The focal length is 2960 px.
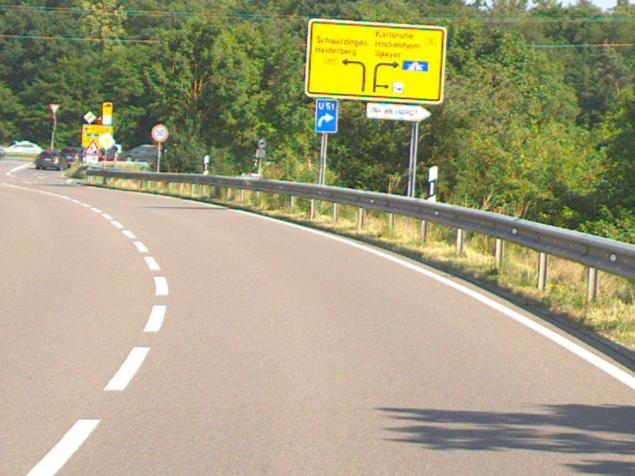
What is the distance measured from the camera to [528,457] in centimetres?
1466

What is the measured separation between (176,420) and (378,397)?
200 centimetres

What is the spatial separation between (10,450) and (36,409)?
236cm

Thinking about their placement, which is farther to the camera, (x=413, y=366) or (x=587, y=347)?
(x=587, y=347)

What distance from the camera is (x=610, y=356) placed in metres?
21.4

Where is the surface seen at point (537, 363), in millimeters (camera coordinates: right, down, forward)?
(1554, 878, 20844)

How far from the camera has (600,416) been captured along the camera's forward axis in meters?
16.8

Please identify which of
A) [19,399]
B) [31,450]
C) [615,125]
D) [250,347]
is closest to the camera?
[31,450]

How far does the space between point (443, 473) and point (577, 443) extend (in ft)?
5.25

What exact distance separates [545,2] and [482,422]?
172 feet

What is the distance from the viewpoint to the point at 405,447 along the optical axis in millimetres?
15038

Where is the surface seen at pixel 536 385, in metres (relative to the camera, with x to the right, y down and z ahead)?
(1.39, 0.93, 18.85)

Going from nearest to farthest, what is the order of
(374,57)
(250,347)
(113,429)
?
(113,429) < (250,347) < (374,57)

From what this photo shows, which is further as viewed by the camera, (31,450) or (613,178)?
(613,178)

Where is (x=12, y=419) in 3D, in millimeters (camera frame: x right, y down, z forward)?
(-1693, 1001, 16486)

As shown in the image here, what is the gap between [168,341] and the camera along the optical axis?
2281cm

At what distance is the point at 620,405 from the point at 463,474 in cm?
364

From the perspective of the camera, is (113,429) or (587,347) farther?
(587,347)

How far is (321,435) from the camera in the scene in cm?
1554

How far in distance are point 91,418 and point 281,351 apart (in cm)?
544

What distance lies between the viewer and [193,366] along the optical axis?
797 inches

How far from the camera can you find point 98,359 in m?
20.9

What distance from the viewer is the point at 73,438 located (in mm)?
15337
